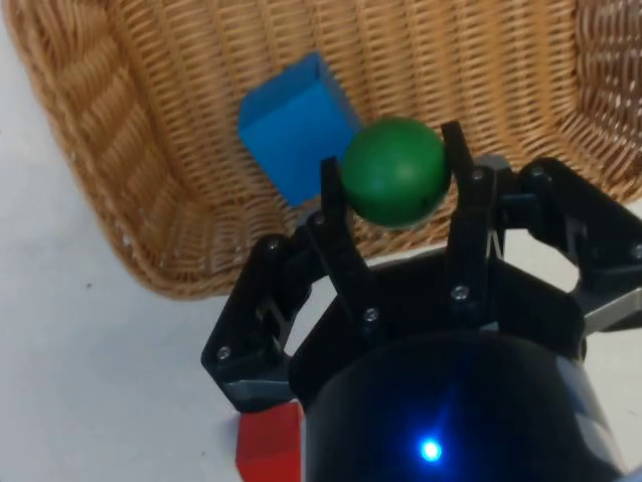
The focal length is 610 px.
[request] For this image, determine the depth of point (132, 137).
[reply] 33cm
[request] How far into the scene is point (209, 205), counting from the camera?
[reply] 38cm
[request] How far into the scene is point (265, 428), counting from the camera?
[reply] 47cm
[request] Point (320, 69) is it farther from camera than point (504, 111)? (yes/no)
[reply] no
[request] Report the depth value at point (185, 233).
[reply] 36cm
